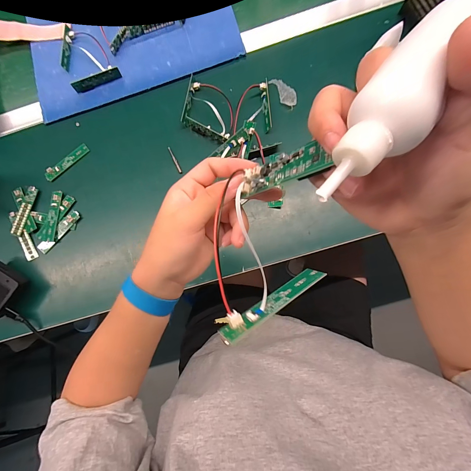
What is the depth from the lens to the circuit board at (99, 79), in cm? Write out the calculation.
Edge pixels: (74, 89), (119, 71)
Actual size parallel to the image plane ≈ 8.3 cm
Size in the image = √((119 - 74)² + (89 - 71)²) = 48 px
Focal length ≈ 250 px
Distance = focal length · actual size / size in the image = 250 · 8.3 / 48 = 43.2 cm
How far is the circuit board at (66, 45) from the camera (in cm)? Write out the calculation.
Edge pixels: (68, 25), (64, 69)
Actual size parallel to the image plane ≈ 7.8 cm
Size in the image = √((68 - 64)² + (69 - 25)²) = 44 px
Distance = focal length · actual size / size in the image = 250 · 7.8 / 44 = 44.3 cm
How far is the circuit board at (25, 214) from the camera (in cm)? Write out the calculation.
Edge pixels: (27, 186), (14, 235)
Actual size parallel to the image plane ≈ 8.4 cm
Size in the image = √((27 - 14)² + (235 - 186)²) = 51 px
Distance = focal length · actual size / size in the image = 250 · 8.4 / 51 = 41.2 cm
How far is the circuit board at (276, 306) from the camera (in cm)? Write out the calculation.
Edge pixels: (222, 339), (322, 272)
Actual size parallel to the image plane ≈ 8.0 cm
Size in the image = √((322 - 222)² + (339 - 272)²) = 120 px
Distance = focal length · actual size / size in the image = 250 · 8.0 / 120 = 16.7 cm
